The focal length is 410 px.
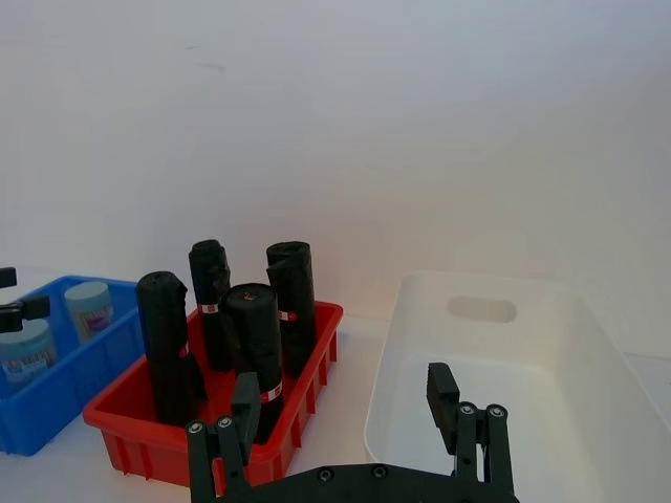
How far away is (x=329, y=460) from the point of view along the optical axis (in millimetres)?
389

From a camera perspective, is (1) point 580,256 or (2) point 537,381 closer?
(2) point 537,381

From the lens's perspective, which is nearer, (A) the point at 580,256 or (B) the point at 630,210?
(B) the point at 630,210

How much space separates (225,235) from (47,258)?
38.7 centimetres

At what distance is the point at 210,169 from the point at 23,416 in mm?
369

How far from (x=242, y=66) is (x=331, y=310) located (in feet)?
1.101

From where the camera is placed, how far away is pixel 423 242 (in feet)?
1.817

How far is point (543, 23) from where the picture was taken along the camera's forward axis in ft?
1.410

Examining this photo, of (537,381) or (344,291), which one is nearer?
(537,381)

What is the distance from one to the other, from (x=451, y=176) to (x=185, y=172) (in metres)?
0.382

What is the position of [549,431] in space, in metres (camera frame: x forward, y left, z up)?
(0.403, -0.213, -0.177)

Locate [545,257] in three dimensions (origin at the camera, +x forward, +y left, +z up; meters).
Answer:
(0.516, -0.266, -0.007)

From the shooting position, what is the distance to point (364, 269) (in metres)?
0.594

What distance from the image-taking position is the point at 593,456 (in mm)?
358

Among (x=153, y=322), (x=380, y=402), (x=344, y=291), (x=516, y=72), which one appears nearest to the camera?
(x=380, y=402)

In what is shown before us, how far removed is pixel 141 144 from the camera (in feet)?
2.019

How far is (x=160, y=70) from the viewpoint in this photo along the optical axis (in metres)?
0.566

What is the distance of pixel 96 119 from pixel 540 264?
66.5 cm

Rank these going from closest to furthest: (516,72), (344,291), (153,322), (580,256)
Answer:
(153,322), (516,72), (580,256), (344,291)

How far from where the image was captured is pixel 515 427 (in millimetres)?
412

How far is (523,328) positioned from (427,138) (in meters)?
0.253

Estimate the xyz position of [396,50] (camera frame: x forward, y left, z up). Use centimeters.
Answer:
(47.8, -7.3, 23.4)

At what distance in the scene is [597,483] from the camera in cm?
34.4
